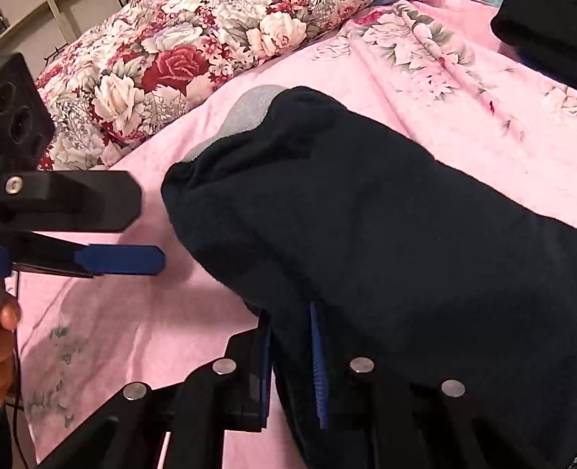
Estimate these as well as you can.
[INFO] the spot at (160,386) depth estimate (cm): 14.2
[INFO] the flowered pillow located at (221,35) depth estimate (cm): 30.2
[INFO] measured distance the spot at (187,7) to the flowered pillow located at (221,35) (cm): 9.0
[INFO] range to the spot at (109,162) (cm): 31.2
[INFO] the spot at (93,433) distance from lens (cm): 4.7
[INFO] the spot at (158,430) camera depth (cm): 6.1
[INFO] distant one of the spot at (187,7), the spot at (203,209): spot at (187,7)
